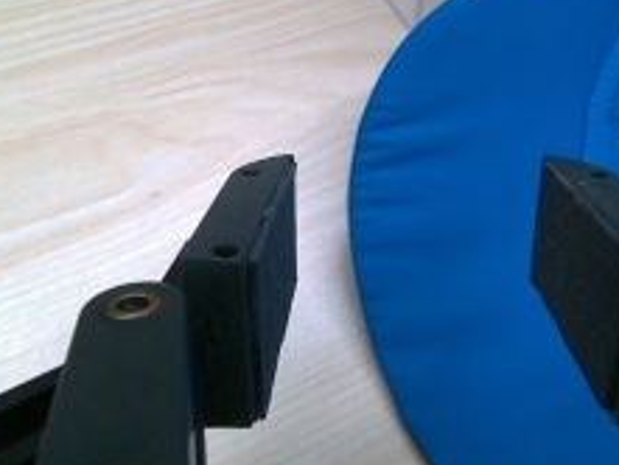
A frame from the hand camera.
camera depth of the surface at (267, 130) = 18.9 centimetres
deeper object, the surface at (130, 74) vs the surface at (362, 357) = The surface at (130, 74)
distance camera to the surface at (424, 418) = 14.2 centimetres
